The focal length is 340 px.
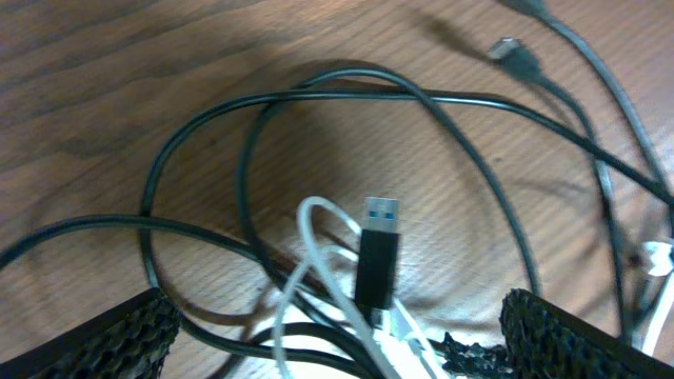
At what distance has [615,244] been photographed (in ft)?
0.625

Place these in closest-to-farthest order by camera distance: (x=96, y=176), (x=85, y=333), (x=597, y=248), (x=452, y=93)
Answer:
(x=85, y=333)
(x=96, y=176)
(x=452, y=93)
(x=597, y=248)

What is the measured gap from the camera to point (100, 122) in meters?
0.134

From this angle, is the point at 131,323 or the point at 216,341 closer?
the point at 131,323

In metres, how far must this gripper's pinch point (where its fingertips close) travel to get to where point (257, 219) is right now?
0.067

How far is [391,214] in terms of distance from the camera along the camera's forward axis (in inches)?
4.84

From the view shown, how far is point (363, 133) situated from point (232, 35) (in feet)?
0.230

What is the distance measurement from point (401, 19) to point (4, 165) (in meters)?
0.174

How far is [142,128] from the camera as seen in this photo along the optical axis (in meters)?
0.138

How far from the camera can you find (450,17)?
0.164 meters

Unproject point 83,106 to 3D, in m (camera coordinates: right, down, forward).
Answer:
(-0.101, -0.033, 0.133)

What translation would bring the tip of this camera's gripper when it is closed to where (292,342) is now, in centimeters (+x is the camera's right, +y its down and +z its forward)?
(-2.1, 3.5, 5.9)

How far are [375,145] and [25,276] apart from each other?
0.151m

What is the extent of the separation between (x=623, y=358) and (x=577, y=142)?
155 millimetres

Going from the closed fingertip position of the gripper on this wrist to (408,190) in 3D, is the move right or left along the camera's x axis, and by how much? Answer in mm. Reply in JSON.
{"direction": "right", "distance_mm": 33}

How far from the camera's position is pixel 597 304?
0.190 metres

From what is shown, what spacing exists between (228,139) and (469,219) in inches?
4.74

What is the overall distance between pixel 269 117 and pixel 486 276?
0.132 metres

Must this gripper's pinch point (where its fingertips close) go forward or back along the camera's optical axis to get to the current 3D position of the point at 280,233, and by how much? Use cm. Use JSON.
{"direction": "forward", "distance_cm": 5.6}

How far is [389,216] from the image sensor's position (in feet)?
0.404

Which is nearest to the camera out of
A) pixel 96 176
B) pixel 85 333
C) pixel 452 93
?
pixel 85 333

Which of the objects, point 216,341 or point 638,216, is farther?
point 638,216

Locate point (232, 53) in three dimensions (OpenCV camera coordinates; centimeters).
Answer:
(-4.6, -5.8, 14.4)

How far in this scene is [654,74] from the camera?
19.1cm

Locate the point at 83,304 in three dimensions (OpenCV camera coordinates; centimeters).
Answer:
(-10.3, 4.6, 13.6)

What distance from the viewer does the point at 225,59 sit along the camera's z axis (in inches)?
5.65

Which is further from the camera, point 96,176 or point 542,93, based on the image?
point 542,93
